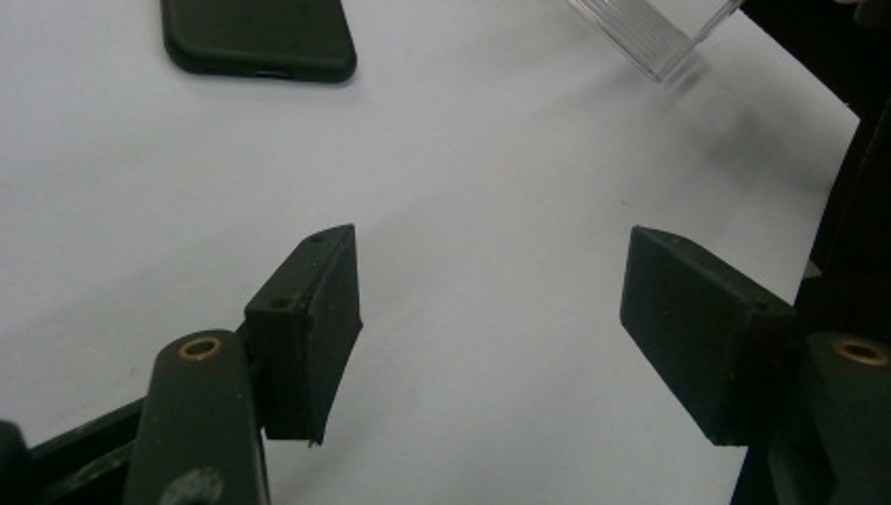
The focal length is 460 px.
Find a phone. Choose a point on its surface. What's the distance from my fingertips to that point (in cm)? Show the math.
Where the fingertips would meet: at (486, 260), depth ≈ 11.2 cm
Phone: at (274, 38), depth ≈ 19.5 cm
Forward = object depth − fingertip depth = 19.5 − 11.2 = 8.3 cm
Right of the fingertips ≈ -8.4 cm
Down from the fingertips ≈ -9.4 cm
Distance = √(forward² + right² + down²) = √(8.3² + (-8.4)² + (-9.4)²) = 15.1 cm
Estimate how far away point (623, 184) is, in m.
0.258
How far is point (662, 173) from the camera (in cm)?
27.7
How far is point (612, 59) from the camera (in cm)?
31.5
